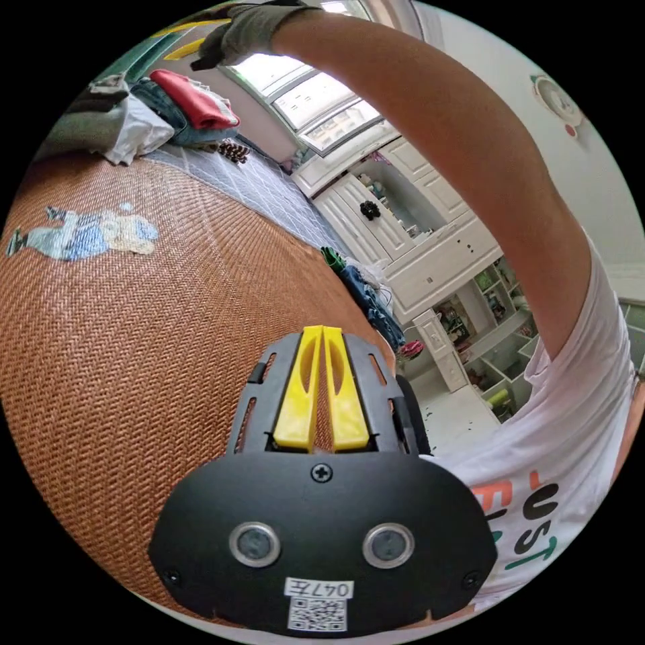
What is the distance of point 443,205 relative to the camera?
139.4 cm

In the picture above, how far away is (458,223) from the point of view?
1363 millimetres

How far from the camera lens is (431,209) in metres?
1.51

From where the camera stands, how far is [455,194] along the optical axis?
1.27 metres

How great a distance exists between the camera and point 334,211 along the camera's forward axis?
222.6 cm

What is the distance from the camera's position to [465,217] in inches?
51.03

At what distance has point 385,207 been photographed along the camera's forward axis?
1791mm

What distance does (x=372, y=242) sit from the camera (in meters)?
1.95
